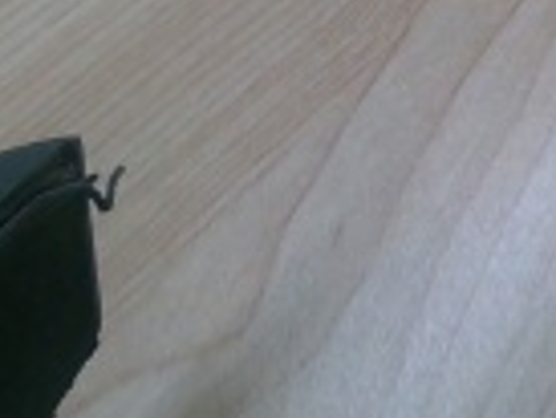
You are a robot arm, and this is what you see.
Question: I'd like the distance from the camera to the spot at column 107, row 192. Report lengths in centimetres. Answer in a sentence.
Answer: The distance between the lens and the spot at column 107, row 192 is 14.4 centimetres.

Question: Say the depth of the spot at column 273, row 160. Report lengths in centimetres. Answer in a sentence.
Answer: The depth of the spot at column 273, row 160 is 14.2 centimetres.

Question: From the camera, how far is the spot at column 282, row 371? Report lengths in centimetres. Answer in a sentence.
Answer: In this image, the depth of the spot at column 282, row 371 is roughly 12.7 centimetres.

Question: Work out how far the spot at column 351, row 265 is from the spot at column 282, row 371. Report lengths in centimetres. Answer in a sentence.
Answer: A straight line from the spot at column 351, row 265 to the spot at column 282, row 371 would be 1.8 centimetres long.

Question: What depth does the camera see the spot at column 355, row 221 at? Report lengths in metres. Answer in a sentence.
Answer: The camera is separated from the spot at column 355, row 221 by 0.135 metres.

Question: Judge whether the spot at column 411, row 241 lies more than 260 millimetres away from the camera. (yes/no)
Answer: No

